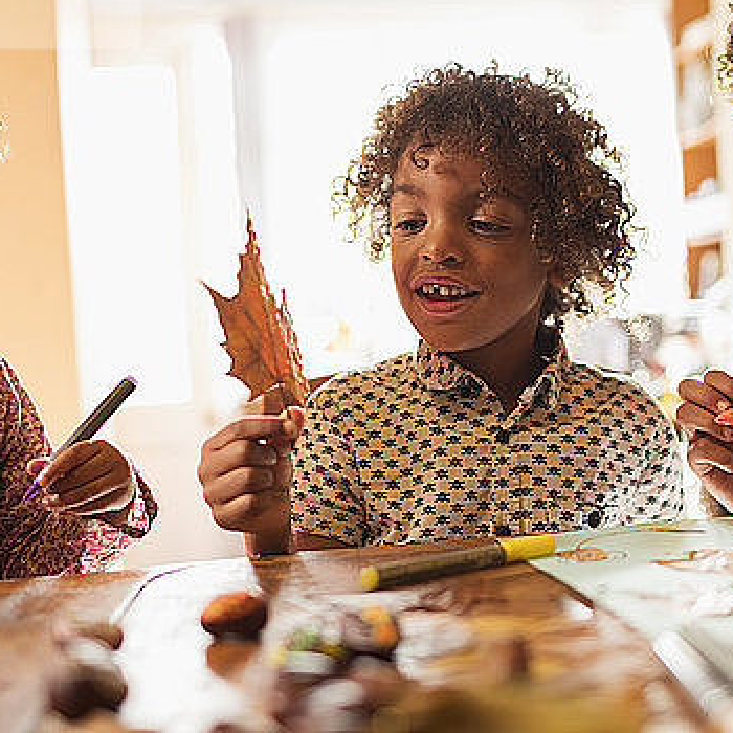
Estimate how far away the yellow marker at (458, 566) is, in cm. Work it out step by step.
Opposite edges: (360, 582), (557, 542)
True size across the view ≈ 12.4 cm
Size in pixels = √((557 − 360)² + (582 − 542)²) = 201 px
Focal length ≈ 1160 px
Depth = focal length × true size ÷ size in pixels = 1160 × 12.4 ÷ 201 = 71.6 cm
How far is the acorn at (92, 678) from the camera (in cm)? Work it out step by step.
Opposite edges: (83, 637), (83, 719)
True size across the view ≈ 3.4 cm
Size in pixels = 719 − 637 = 82 px
Depth = focal length × true size ÷ size in pixels = 1160 × 3.4 ÷ 82 = 48.1 cm
